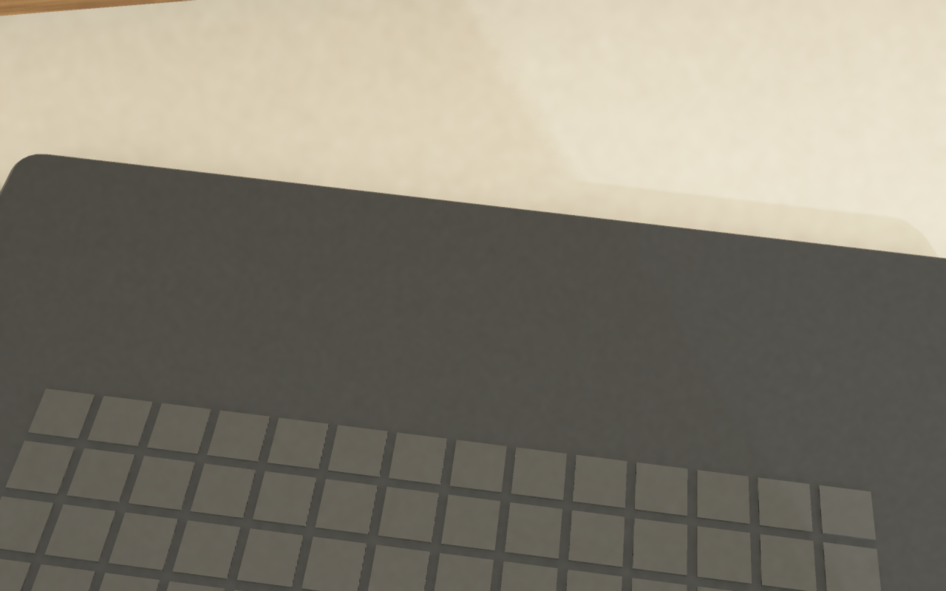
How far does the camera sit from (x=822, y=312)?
37.8cm

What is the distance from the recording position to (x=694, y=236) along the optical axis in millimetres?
396

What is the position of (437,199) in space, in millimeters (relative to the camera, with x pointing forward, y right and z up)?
(402, -13, 36)

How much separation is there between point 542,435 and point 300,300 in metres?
0.10

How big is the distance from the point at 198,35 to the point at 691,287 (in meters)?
0.24

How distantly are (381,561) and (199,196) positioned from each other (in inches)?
6.22

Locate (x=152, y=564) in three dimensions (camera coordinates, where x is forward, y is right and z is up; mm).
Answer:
(315, -93, -78)

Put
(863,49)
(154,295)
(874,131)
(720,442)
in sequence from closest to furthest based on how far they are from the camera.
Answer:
(720,442) → (154,295) → (874,131) → (863,49)

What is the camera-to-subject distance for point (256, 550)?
0.32 meters

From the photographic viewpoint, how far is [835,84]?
464 mm

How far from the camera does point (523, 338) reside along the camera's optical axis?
367mm

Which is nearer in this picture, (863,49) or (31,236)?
(31,236)

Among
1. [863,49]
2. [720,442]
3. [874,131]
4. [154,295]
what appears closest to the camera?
[720,442]

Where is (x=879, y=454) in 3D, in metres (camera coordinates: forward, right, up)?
(0.346, 0.130, -0.051)

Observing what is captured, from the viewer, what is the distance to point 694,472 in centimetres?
34.0

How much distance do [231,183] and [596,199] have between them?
13.9cm

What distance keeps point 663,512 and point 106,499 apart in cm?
16.9

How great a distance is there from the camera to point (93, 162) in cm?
40.7

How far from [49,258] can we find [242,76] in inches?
4.73

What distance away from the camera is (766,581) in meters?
0.32

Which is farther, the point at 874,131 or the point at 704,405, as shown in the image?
the point at 874,131

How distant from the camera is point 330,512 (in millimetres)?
327

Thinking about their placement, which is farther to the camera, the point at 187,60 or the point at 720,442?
the point at 187,60
